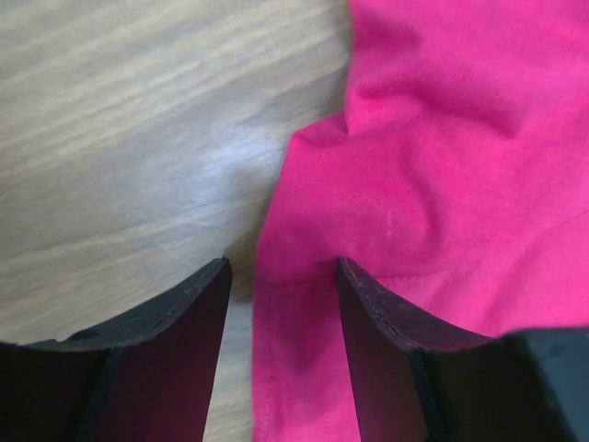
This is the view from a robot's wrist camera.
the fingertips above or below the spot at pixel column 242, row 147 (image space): below
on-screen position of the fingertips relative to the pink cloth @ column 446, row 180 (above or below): below
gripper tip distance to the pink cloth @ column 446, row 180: 7.3cm
